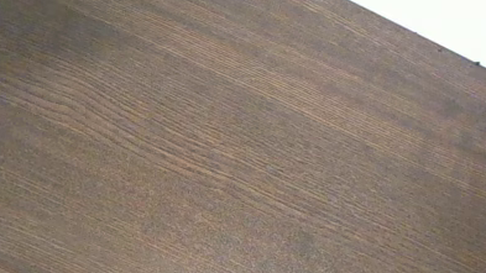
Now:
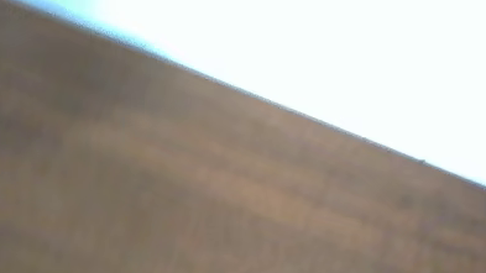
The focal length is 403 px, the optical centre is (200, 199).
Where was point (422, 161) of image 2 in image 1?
[476, 63]
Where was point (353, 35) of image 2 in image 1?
out of view
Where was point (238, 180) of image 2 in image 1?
[270, 71]
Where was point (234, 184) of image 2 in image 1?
[265, 75]
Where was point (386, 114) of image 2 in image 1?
[447, 0]
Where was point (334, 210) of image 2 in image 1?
[373, 111]
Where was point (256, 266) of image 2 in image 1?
[285, 165]
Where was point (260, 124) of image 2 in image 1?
[298, 8]
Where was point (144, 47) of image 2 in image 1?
out of view
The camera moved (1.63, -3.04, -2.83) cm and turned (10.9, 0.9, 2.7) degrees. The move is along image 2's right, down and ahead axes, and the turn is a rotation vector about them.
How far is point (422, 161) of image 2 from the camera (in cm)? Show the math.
In image 1: (476, 63)
Lens distortion: small
Corrected for the turn = (476, 63) rotated by (-10.9, -0.9, -2.7) degrees = (450, 133)
Parallax in x = 450 - 422 = 28 px
Pixels from centre = 450 - 200 = 250 px
Depth = (focal length · move right - pixels from centre · move ahead) / parallax = (403 · 1.63 - 250 · (-2.83)) / 28 = (656.89 - (-707.5)) / 28 = 1364.39 / 28 = 48.7 cm
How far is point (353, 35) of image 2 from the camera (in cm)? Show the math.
In image 1: out of view, so can't triangulate
Estimated depth ≈ 37.1 cm
